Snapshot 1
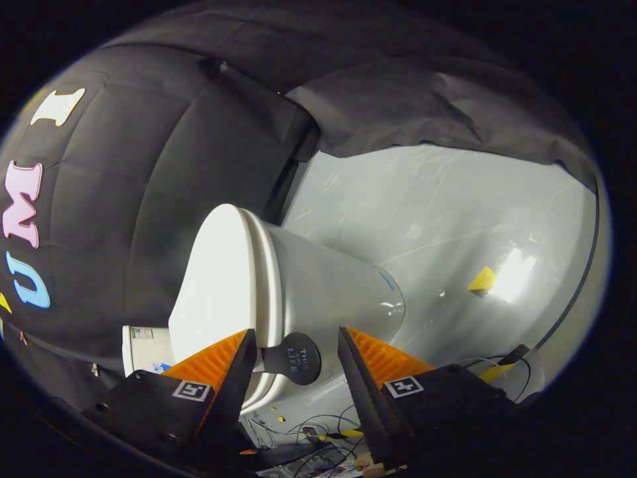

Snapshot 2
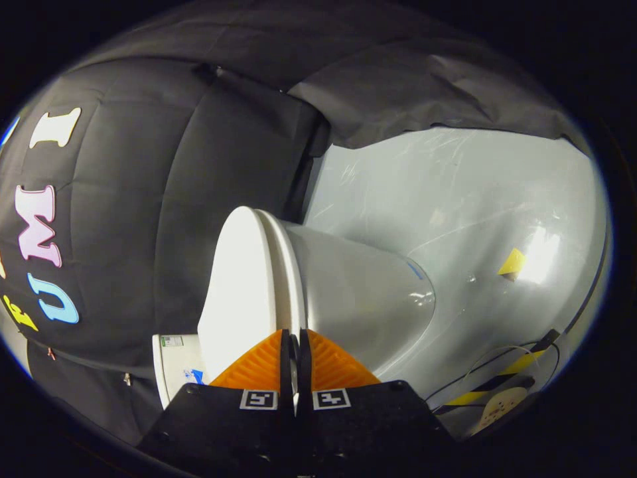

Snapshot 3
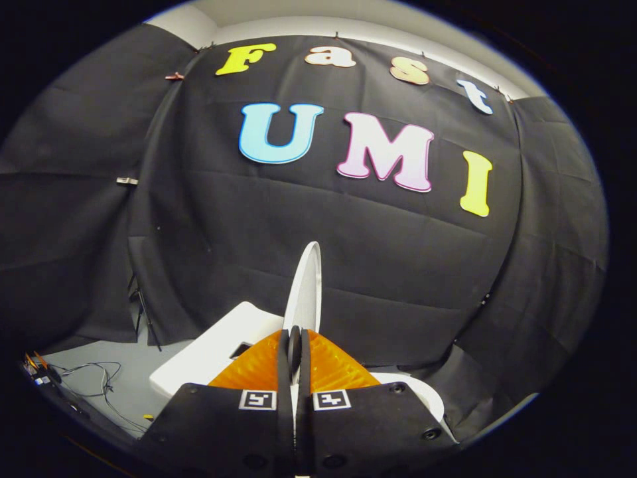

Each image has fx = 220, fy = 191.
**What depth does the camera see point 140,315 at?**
0.846 metres

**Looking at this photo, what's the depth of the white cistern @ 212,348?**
0.295 metres

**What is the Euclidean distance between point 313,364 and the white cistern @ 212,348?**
0.308 metres

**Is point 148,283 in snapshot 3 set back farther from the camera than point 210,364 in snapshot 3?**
Yes

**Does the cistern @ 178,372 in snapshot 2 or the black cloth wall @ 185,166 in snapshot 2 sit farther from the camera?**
The black cloth wall

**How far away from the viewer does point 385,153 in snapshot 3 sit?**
0.716 metres

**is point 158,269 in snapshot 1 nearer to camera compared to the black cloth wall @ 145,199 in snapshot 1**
No

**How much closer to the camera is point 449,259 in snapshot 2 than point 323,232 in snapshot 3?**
0.422 metres

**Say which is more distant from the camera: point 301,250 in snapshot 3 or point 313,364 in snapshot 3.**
Point 301,250 in snapshot 3

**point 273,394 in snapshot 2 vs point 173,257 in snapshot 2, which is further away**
Point 173,257 in snapshot 2

